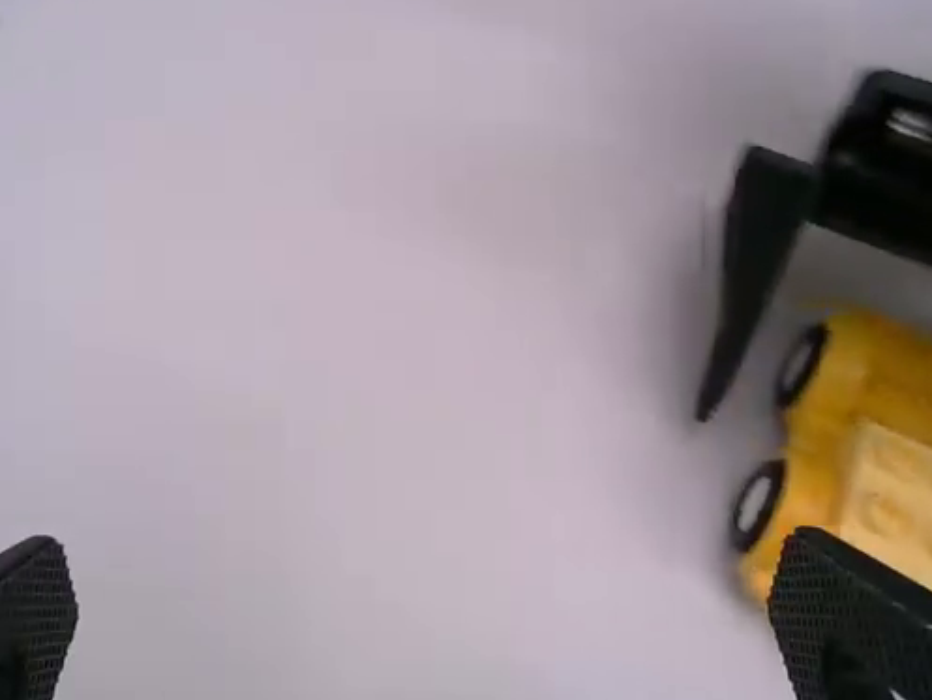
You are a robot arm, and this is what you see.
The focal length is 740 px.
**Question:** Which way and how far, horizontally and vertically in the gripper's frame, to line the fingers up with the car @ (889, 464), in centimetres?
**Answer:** 11.4 cm to the right / 4.0 cm down.

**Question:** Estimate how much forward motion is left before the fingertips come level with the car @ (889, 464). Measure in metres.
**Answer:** 0.072 m.

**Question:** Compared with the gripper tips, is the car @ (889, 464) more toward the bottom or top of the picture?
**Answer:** Top.

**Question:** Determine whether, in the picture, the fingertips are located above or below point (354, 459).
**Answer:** Below.

